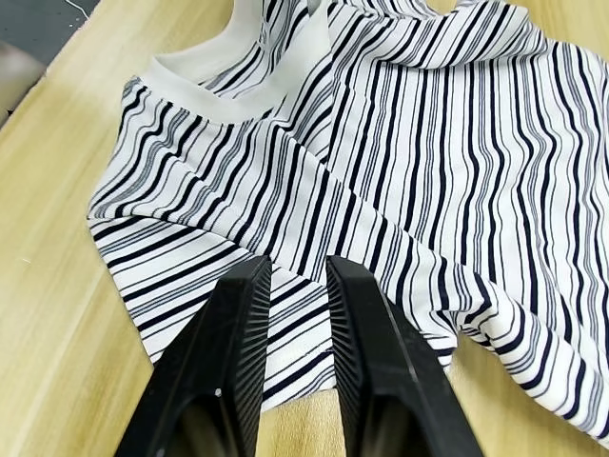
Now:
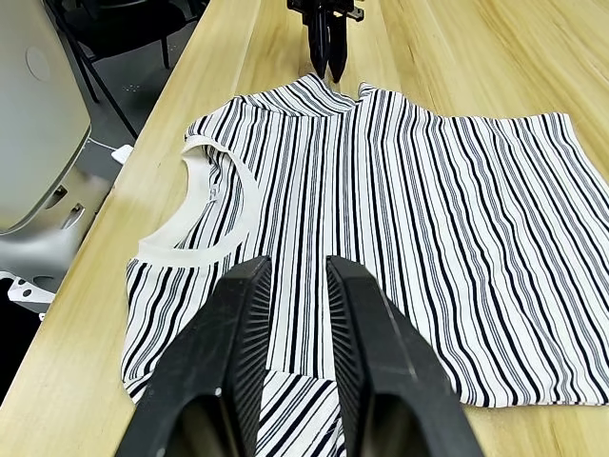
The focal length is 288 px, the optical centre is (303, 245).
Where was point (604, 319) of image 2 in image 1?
out of view
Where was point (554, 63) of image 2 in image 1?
out of view
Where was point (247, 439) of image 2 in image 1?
on the gripper
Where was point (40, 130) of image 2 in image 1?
out of view
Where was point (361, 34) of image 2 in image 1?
out of view
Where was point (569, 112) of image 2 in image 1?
out of view
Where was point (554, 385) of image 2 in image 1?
out of view
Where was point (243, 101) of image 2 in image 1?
out of view
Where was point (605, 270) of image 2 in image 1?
out of view
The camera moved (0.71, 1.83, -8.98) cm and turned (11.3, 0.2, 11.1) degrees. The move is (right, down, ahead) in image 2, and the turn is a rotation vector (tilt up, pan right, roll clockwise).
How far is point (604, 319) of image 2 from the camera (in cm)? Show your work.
Same point in image 1: out of view, so can't triangulate
Estimated depth ≈ 20.6 cm
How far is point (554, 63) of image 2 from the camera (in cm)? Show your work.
Same point in image 1: out of view, so can't triangulate
Estimated depth ≈ 41.9 cm
